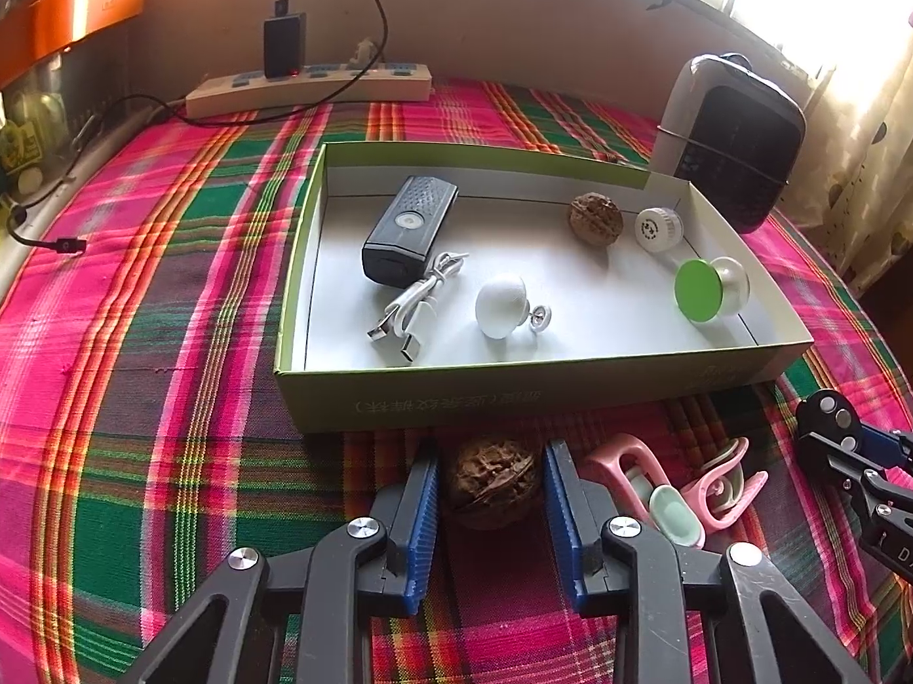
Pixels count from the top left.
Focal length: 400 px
(1) Picture a shutter sliding up over the image from the bottom. Which gets covered first: the white power strip at pixel x=394, y=81 or the white ball at pixel x=500, y=308?
Solution: the white ball
(2) If this scene were split into depth-ordered layers for compositing, would the layer for the white ball at pixel x=500, y=308 sit below the layer for the white power strip at pixel x=394, y=81?
Solution: no
